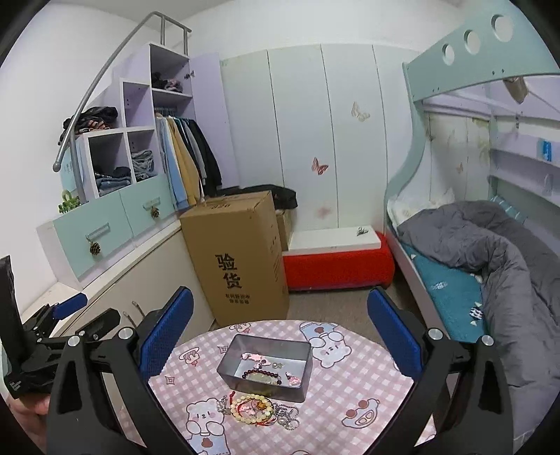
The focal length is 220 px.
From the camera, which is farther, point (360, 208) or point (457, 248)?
point (360, 208)

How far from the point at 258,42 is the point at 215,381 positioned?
6.227 feet

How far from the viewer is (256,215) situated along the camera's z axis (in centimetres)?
95.3

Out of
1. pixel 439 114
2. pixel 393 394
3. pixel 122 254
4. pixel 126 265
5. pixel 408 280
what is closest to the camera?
pixel 393 394

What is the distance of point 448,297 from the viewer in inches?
27.56

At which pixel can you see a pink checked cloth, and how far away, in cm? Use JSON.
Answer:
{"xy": [353, 381], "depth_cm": 28.9}

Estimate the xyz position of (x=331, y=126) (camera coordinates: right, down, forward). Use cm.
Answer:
(37.0, -71.3, 137.7)

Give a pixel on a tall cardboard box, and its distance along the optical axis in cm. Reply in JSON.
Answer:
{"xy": [241, 258], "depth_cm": 105.9}

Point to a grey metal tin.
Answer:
[298,383]

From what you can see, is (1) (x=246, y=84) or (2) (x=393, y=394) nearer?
(2) (x=393, y=394)

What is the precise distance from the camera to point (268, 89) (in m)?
1.332

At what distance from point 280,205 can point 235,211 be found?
0.488 m

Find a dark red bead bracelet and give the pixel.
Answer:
[260, 374]

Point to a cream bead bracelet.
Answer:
(250, 407)

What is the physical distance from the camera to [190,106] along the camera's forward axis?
1357 mm

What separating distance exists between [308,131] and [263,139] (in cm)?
33.5

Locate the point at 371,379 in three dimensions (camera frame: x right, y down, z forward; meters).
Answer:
(0.161, 0.265, 0.283)

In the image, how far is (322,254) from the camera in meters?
1.395

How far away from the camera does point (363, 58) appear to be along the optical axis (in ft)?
3.654

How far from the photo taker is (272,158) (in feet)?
5.043

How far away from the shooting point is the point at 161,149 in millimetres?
1049
